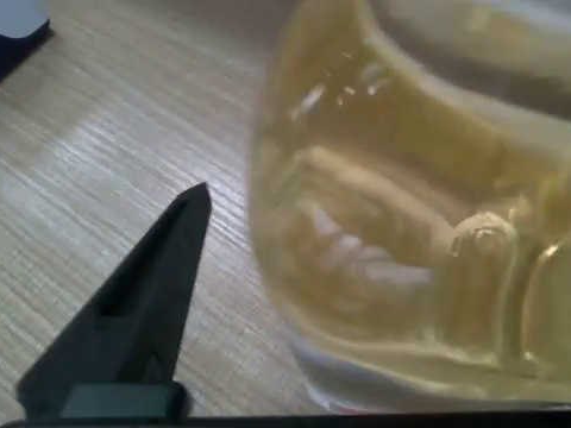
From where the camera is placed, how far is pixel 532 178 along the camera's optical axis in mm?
182

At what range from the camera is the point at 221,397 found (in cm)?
15.9

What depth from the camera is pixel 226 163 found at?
20.8cm

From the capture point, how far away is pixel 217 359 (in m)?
0.17

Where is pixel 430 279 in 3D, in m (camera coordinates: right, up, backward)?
(0.063, -0.029, -0.165)

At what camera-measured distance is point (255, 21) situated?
26.1 centimetres

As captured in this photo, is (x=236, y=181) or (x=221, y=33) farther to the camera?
(x=221, y=33)

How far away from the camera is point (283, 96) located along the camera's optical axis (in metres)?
0.22

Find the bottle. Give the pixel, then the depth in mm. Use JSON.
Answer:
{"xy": [476, 203], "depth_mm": 179}

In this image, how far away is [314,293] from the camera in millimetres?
169

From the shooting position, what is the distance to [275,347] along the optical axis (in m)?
0.17

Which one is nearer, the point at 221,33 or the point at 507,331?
the point at 507,331

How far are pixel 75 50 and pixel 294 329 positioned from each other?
0.23m

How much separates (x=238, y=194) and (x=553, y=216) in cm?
15.4

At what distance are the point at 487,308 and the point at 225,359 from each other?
0.374ft

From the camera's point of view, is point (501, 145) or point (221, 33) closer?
point (501, 145)

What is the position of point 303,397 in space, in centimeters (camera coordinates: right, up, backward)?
(0.8, -7.4, -15.7)

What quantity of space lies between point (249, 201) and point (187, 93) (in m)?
0.09
